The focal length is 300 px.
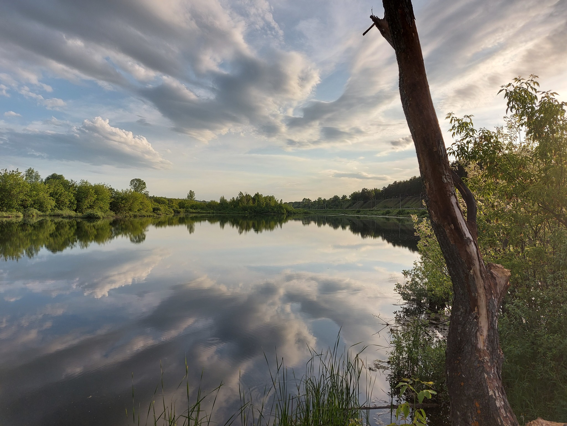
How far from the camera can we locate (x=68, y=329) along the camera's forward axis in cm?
746

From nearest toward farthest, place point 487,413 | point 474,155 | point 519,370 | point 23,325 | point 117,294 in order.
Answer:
point 487,413
point 519,370
point 474,155
point 23,325
point 117,294

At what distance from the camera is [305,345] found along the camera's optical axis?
6.79 m

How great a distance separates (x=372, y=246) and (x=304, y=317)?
56.5ft

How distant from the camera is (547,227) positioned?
16.4 ft

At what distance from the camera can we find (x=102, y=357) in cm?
608

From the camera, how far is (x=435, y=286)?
810 cm

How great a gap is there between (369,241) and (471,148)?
2385 centimetres

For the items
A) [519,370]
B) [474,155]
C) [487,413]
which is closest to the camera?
[487,413]

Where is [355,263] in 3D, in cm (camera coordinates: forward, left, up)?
(1736, -423, -294)

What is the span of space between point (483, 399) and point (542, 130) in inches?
159

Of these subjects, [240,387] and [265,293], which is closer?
[240,387]

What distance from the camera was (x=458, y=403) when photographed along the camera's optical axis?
116 inches

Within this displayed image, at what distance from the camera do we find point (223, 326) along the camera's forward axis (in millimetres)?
7816

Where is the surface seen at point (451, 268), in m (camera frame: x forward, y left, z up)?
(3.14, -1.78, -0.58)

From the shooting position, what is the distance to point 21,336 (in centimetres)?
695

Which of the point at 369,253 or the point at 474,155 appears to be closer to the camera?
the point at 474,155

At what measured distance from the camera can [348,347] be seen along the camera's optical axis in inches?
263

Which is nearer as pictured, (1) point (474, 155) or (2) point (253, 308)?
(1) point (474, 155)

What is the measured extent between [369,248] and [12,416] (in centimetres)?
2206

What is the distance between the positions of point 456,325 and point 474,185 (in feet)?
12.5

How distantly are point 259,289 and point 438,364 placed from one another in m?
7.31

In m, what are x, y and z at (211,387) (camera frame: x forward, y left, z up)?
(5.16, 1.25, -3.03)
